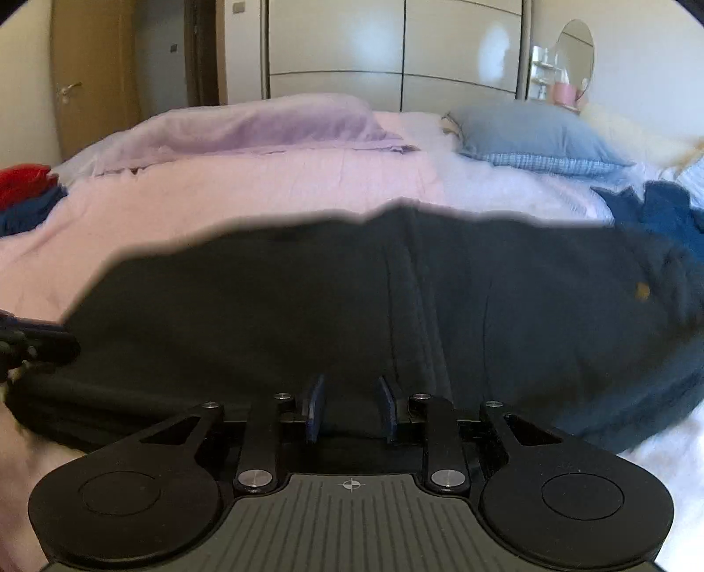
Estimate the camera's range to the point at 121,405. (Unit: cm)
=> 11.6 centimeters
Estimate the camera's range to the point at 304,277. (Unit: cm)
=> 20.0 centimeters
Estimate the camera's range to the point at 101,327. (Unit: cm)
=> 16.4 centimeters
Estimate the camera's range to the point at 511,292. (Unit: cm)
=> 19.7 centimeters
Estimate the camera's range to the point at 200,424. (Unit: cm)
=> 7.1 centimeters
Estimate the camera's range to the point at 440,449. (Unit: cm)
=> 6.5 centimeters
